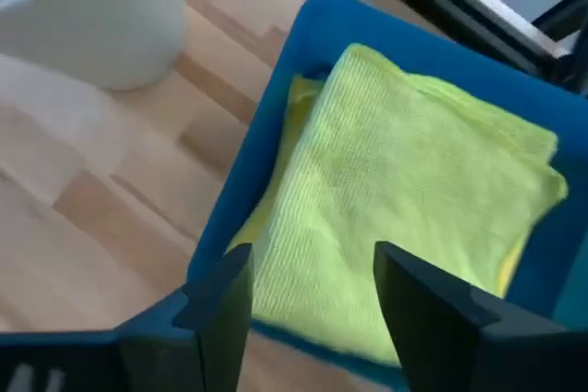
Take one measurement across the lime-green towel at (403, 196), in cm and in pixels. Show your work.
Actual size: about 15.2 cm
Edge pixels: (335, 351), (453, 85)
Apparent size = sqrt((453 - 335)^2 + (351 - 85)^2) = 291 px
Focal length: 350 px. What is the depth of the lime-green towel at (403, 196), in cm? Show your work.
Distance from the camera = focal length * actual size / apparent size = 350 * 15.2 / 291 = 18.3 cm
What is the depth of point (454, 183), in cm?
19.3
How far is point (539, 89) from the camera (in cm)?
18.5
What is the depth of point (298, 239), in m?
0.17
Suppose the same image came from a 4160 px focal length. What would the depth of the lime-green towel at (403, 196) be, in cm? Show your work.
Distance from the camera = focal length * actual size / apparent size = 4160 * 15.2 / 291 = 217.3 cm
